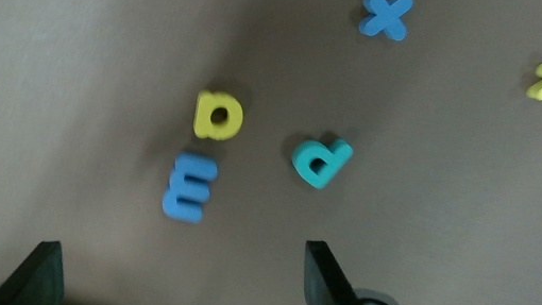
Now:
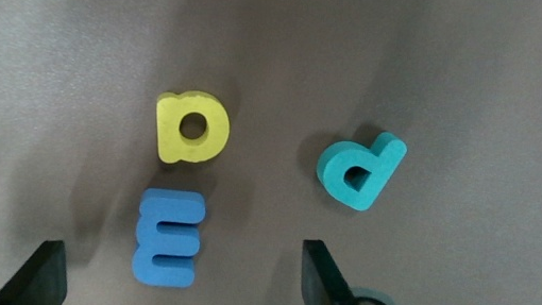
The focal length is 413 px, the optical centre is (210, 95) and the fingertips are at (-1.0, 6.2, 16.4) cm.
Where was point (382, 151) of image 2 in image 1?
[336, 151]
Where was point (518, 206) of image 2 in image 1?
[417, 202]
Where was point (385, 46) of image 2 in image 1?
[349, 83]
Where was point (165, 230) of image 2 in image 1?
[188, 182]
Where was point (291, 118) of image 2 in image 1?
[282, 120]
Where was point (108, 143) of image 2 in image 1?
[161, 117]
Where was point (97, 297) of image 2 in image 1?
[134, 220]
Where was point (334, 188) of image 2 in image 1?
[302, 170]
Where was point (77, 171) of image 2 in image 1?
[137, 131]
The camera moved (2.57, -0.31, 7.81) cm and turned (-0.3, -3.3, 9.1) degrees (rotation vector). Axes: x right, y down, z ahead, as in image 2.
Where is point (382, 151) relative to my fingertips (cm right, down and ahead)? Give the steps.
Same point in image 1: (336, 151)
Lens distortion: small
Corrected for the turn = (336, 151) rotated by (0.3, 3.3, -9.1) degrees = (370, 127)
Shift in y = 127 − 151 = -24 px
Pixels from centre = 127 − 95 = 32 px
Depth = (focal length × move down − pixels from centre × move ahead) / shift = (413 × (-0.31) − 32 × 7.81) / (-24) = (-128.03 − 249.92) / (-24) = -377.95 / (-24) = 15.7 cm
Right of the camera = (x − centre x) × depth / focal length = (382 − 210) × 15.7 / 413 = 6.5 cm
Down from the camera = (y − centre y) × depth / focal length = (151 − 95) × 15.7 / 413 = 2.1 cm
From the fingertips = (right, down, depth) − fingertips = (6.5, 2.1, 15.7) − (-1.0, 6.2, 16.4) = (7.5, -4.1, -0.7) cm
Between the fingers? no
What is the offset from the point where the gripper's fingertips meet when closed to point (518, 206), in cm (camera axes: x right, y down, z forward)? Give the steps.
Same point in image 1: (417, 202)
Lens distortion: small
Corrected for the turn = (417, 202) rotated by (0.3, 3.3, -9.1) degrees = (462, 166)
Shift in x = 462 − 518 = -56 px
Pixels from centre = 462 − 210 = 252 px
Depth = (focal length × move right − pixels from centre × move ahead) / shift = (413 × 2.57 − 252 × 7.81) / (-56) = (1061.41 − 1968.12) / (-56) = -906.71 / (-56) = 16.2 cm
Right of the camera = (x − centre x) × depth / focal length = (518 − 210) × 16.2 / 413 = 12.1 cm
Down from the camera = (y − centre y) × depth / focal length = (206 − 95) × 16.2 / 413 = 4.4 cm
From the fingertips = (right, down, depth) − fingertips = (12.1, 4.4, 16.2) − (-1.0, 6.2, 16.4) = (13.1, -1.8, -0.2) cm
Between the fingers? no
